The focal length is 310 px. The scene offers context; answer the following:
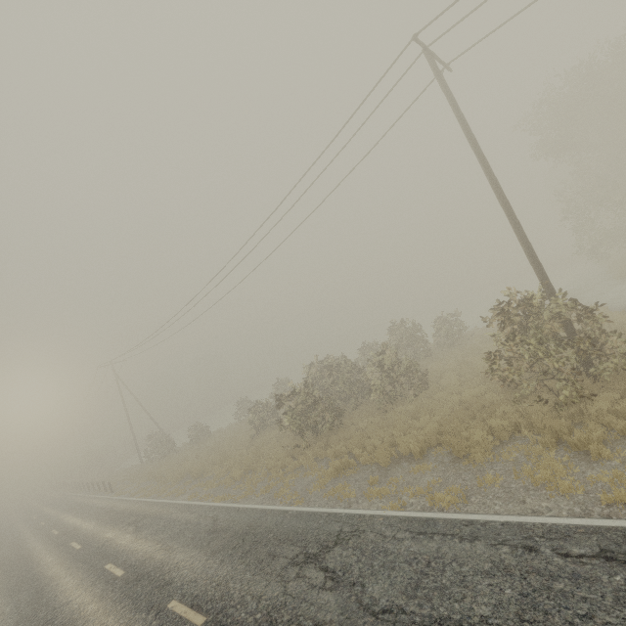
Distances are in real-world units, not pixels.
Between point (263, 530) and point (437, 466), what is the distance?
5.39m

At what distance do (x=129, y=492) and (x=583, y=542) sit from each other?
27.7 metres

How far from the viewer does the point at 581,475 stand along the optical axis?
20.7 feet

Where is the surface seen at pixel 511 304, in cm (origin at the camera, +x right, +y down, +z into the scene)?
(579, -24, 915)

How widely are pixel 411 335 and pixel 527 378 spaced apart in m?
11.3

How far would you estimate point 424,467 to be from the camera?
9039 mm

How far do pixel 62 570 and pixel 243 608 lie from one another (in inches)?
475

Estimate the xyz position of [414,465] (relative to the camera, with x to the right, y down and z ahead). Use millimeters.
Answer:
(3085, 4635, 9539)

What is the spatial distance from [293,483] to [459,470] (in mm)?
6449

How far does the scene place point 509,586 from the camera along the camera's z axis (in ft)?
15.0

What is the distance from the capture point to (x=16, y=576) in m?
15.0

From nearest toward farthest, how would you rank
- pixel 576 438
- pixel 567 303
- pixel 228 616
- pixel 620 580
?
pixel 620 580 → pixel 228 616 → pixel 576 438 → pixel 567 303

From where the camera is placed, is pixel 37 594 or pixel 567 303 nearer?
pixel 567 303

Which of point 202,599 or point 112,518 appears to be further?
point 112,518

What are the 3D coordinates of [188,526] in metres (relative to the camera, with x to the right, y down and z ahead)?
(-4.71, 8.07, 11.82)

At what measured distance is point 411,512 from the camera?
7238mm

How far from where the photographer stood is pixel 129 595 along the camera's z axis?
28.8 feet

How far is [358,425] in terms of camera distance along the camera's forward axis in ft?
50.2

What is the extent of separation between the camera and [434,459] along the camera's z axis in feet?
30.7

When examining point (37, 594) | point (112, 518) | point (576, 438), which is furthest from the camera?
point (112, 518)

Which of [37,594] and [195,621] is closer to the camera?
[195,621]

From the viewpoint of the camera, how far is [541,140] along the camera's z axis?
25781 mm
